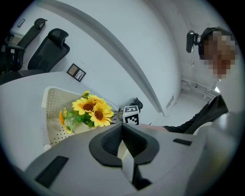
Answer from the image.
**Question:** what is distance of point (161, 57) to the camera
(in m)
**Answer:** Estimated at 0.863 metres.

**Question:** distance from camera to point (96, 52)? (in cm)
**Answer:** 60.5 centimetres, roughly.

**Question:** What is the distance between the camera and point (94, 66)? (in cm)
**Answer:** Close to 67.7 centimetres.

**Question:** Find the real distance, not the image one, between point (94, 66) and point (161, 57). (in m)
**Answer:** 1.199 metres or so.

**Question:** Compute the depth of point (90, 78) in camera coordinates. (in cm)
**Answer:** Roughly 71.3 centimetres.

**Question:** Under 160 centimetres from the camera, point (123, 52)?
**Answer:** Yep.

